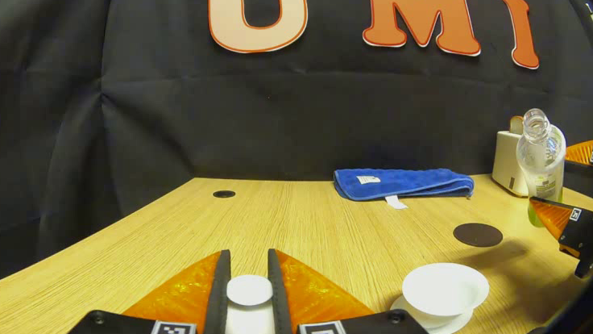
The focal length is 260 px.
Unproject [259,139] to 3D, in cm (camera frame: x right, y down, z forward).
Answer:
(-9.2, -7.7, 64.5)

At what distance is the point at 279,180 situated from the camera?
68.5 centimetres

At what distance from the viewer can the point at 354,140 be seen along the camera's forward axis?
625 millimetres

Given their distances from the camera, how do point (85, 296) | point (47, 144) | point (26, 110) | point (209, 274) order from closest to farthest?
1. point (209, 274)
2. point (85, 296)
3. point (26, 110)
4. point (47, 144)

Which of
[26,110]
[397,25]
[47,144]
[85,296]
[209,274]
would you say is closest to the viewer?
[209,274]

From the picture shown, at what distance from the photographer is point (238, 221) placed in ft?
1.419

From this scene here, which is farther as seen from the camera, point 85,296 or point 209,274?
point 85,296

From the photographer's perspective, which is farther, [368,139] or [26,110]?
[368,139]

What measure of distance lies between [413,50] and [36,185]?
0.910 metres

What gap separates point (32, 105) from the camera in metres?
0.292

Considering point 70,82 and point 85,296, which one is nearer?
point 85,296

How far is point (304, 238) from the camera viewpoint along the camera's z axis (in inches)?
15.20

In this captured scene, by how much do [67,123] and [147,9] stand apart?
42.1 cm

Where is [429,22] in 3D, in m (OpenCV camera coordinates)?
(0.349, -0.374, 0.473)

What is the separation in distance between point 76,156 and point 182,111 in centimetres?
31.0

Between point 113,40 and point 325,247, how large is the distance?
0.750 metres

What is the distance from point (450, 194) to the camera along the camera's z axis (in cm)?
51.9

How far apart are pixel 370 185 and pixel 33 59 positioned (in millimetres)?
811

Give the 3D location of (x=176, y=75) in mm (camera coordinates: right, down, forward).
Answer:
(-307, -272, 582)

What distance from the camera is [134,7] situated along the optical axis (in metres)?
0.479

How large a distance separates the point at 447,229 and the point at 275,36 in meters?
0.592

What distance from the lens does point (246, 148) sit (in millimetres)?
655

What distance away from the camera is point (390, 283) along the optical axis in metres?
0.260
